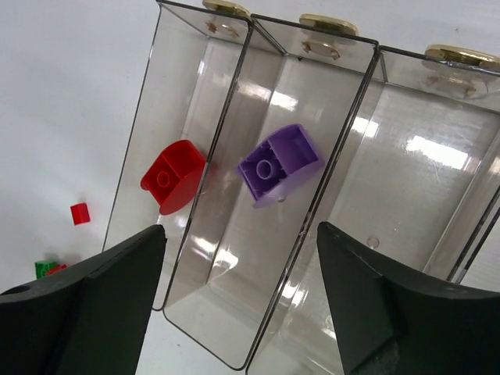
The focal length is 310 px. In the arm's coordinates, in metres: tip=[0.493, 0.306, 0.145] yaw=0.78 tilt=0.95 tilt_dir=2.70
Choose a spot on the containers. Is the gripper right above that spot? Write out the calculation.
Containers: pixel (406, 156)
Where the gripper would land: (305, 212)
Error right in the image ≈ 0.074 m
Error up in the image ≈ 0.041 m
Image right, in the arm's axes = (cos(yaw), sin(yaw)) = (cos(0.78), sin(0.78)) = (0.711, 0.703)
Image up, in the arm's axes = (-sin(yaw), cos(yaw)) = (-0.703, 0.711)
Move = error right × image right + error up × image up = 0.074 × (0.711, 0.703) + 0.041 × (-0.703, 0.711) = (0.024, 0.081) m
Target = tip + move = (0.493, 0.306) + (0.024, 0.081) = (0.517, 0.387) m
Length of the move = √(0.024² + 0.081²) = 0.084 m
Lined up (within 0.02 m)? 0.084 ≥ 0.02, so no
